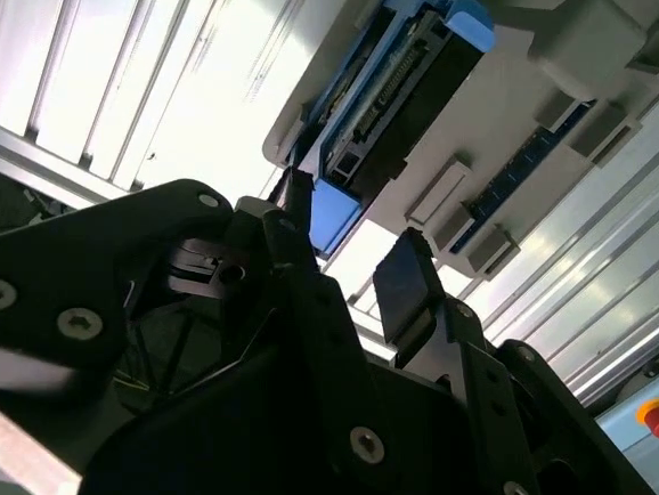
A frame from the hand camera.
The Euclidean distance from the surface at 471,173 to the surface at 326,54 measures 12.8 cm.
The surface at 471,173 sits 32.0 cm from the camera.
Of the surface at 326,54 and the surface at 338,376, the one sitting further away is the surface at 326,54.
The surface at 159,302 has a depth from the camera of 9.7 cm.
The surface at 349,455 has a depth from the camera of 6.0 cm.
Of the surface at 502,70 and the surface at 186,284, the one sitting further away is the surface at 502,70.
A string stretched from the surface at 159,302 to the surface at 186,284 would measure 0.7 cm.
